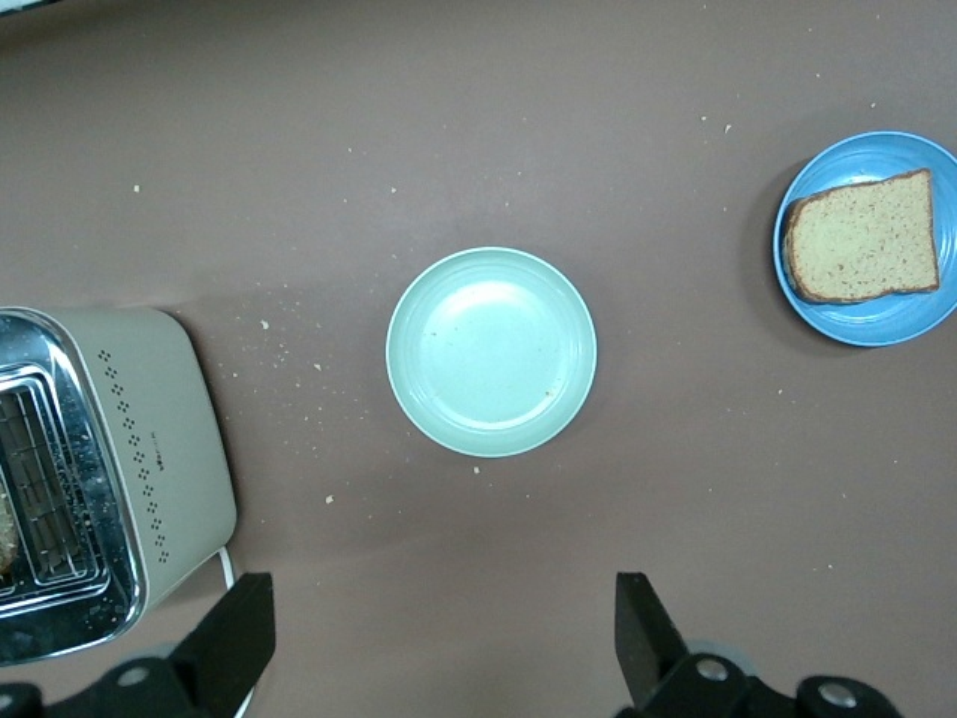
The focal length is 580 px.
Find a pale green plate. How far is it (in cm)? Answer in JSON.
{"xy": [492, 352], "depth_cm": 55.9}
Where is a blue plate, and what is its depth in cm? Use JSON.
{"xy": [882, 326], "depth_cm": 55.3}
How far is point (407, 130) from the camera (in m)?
0.54
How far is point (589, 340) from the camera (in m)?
0.55
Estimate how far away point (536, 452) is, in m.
0.57
